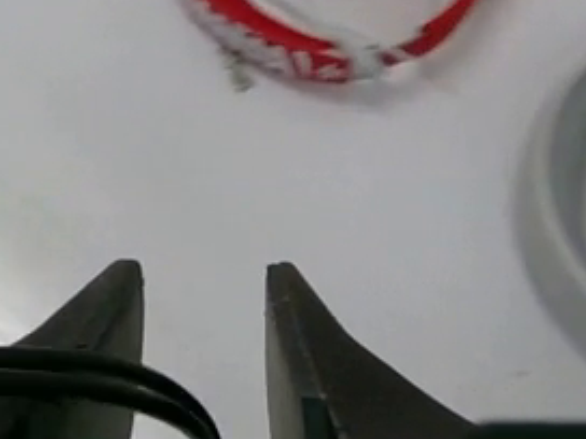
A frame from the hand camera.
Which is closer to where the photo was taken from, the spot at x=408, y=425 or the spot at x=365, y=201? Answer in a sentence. It looks like the spot at x=408, y=425 is nearer.
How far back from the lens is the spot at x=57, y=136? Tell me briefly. Roughly 40.9 cm.
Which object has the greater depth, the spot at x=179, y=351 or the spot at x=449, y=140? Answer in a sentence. The spot at x=449, y=140 is deeper.
